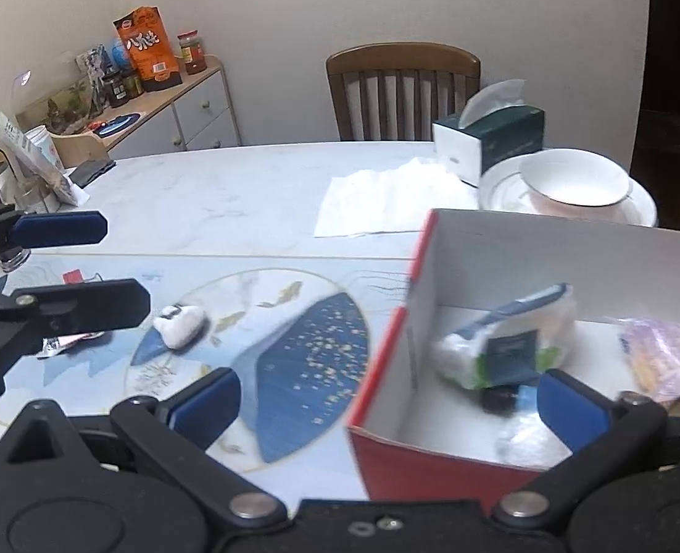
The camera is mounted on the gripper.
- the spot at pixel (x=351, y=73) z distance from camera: 50 inches
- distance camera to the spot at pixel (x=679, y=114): 90 inches
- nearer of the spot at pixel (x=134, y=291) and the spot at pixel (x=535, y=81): the spot at pixel (x=134, y=291)
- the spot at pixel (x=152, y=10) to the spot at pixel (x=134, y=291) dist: 48 inches
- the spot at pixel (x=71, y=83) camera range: 41 inches
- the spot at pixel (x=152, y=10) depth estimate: 41 inches
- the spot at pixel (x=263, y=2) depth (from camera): 47 inches
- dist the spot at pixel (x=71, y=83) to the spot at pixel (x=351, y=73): 32 inches
